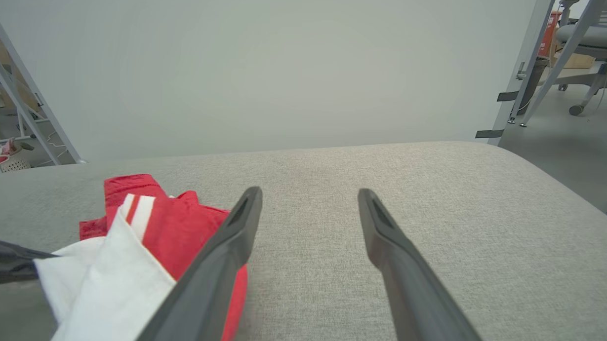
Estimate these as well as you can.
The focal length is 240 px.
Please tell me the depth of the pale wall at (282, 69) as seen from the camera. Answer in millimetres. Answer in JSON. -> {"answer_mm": 543}
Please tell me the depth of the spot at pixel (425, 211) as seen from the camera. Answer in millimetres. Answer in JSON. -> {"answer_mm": 263}
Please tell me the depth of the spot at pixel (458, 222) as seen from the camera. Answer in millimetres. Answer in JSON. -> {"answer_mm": 247}
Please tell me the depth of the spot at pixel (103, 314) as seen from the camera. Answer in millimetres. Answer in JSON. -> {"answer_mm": 130}
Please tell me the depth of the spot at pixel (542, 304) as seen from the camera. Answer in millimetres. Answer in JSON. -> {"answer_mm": 172}
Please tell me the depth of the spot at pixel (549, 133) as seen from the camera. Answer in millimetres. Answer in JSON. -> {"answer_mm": 1289}
